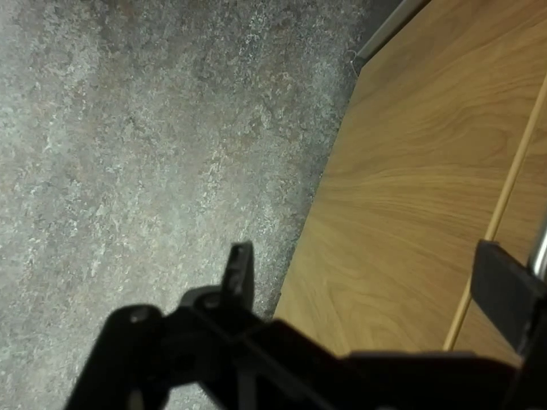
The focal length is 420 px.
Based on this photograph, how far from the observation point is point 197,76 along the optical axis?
86.9cm

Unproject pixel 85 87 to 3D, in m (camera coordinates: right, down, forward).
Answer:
(-0.383, -0.240, 0.860)

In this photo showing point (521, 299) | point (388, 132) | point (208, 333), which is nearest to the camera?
point (208, 333)

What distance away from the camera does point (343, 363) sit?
8.4 centimetres

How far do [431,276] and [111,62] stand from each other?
0.804m

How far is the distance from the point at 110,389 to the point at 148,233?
82.8cm

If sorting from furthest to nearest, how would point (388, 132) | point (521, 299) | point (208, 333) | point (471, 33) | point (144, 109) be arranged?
1. point (144, 109)
2. point (388, 132)
3. point (471, 33)
4. point (521, 299)
5. point (208, 333)

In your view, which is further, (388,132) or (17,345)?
(17,345)

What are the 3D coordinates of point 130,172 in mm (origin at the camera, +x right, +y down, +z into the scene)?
(-297, -68, 873)

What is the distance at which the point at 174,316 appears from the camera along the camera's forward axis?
4.62 inches

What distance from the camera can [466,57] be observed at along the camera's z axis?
0.346m

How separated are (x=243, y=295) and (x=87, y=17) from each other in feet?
2.973

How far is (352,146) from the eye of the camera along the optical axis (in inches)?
24.68

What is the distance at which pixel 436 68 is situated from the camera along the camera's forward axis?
40.4 cm

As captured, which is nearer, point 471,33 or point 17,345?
point 471,33

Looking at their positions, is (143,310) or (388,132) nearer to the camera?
(143,310)

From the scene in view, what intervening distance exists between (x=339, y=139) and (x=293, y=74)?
0.718 feet

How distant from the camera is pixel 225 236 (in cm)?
88.8

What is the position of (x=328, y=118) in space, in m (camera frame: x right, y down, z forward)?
(0.117, -0.184, 0.888)

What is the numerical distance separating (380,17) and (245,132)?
0.377 meters

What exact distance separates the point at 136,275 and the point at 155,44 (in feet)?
1.576

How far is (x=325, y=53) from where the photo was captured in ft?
2.888

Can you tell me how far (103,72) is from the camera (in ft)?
2.822
